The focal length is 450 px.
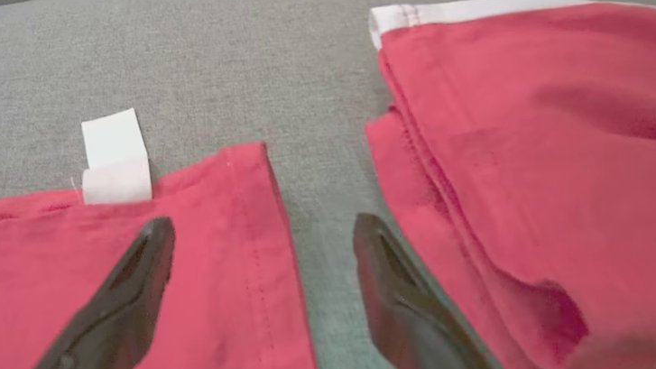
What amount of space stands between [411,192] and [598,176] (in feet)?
0.179

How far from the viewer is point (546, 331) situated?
132 millimetres

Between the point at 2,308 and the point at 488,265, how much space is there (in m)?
0.162

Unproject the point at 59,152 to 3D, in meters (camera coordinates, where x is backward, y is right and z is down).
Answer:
(-0.180, -0.118, -0.015)

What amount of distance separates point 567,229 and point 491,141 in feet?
0.113

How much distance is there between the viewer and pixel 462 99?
0.160 meters

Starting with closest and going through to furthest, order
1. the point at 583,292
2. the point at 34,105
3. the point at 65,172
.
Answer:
the point at 583,292 → the point at 65,172 → the point at 34,105

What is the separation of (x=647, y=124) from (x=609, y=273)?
6.7 centimetres

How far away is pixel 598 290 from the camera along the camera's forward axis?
0.395 ft

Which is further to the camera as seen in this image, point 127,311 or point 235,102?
point 235,102

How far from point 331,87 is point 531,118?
0.298 ft

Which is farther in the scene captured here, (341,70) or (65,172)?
(341,70)

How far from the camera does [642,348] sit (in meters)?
0.124

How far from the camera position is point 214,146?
188 mm

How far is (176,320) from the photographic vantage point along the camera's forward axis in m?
0.143

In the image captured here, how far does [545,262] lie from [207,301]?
0.102 meters

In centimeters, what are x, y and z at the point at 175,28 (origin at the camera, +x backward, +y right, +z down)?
(-23.9, -8.5, -8.7)

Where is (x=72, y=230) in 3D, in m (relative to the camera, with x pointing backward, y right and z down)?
(-0.154, -0.096, 0.017)

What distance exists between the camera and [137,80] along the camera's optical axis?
21.0 cm

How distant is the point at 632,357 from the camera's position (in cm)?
13.4

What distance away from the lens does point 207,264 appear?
15.1cm

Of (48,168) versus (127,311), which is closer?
(127,311)

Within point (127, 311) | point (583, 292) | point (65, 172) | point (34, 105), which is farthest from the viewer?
point (34, 105)
